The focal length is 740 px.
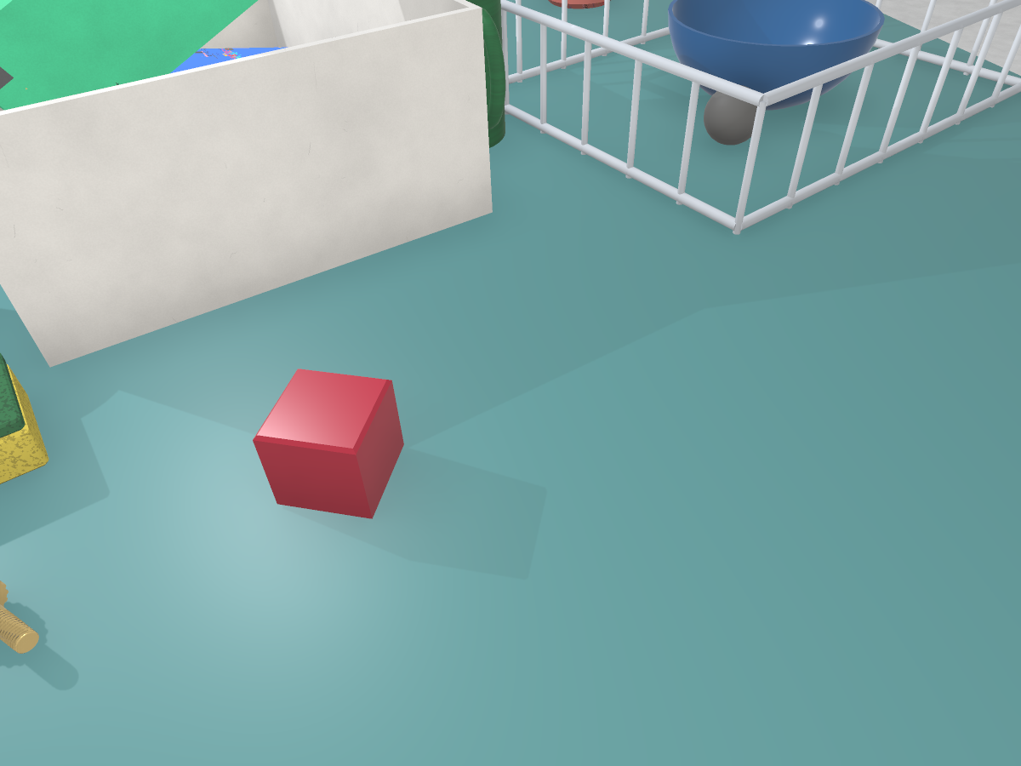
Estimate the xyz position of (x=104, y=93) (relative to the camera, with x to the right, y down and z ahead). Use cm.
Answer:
(-17.3, -12.4, 31.6)

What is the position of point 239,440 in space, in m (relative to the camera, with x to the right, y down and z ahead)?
(-0.120, 0.025, 0.328)

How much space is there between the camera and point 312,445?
10.60 inches

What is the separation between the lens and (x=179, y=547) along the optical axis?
0.286 meters

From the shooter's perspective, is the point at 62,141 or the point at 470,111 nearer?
the point at 62,141

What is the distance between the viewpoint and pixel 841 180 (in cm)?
47.8

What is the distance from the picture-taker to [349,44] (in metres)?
0.361

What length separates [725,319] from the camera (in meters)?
0.381

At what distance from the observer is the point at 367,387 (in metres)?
0.290

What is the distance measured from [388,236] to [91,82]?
166 millimetres

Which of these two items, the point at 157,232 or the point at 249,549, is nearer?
the point at 249,549

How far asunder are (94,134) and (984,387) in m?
0.413

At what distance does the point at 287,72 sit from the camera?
352mm

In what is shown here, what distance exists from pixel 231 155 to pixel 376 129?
0.077 m

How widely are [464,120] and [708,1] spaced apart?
314 millimetres

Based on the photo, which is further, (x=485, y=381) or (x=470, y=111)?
(x=470, y=111)

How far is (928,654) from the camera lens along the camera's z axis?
0.805 ft
